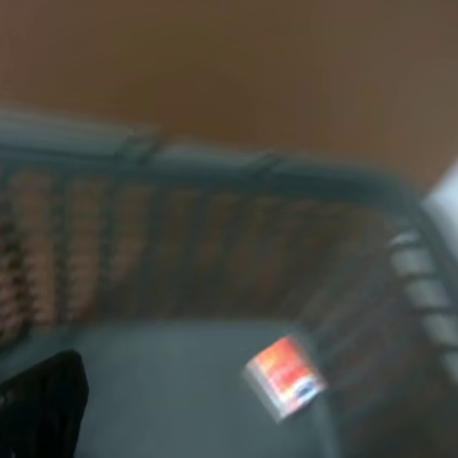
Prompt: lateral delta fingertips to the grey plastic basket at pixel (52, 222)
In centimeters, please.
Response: Maybe 17.9 cm to the left.

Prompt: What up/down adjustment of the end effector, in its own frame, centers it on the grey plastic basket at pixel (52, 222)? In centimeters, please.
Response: Shift 6.5 cm down.

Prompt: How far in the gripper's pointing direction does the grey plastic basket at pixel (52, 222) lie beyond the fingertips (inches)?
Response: It's 8.7 in.

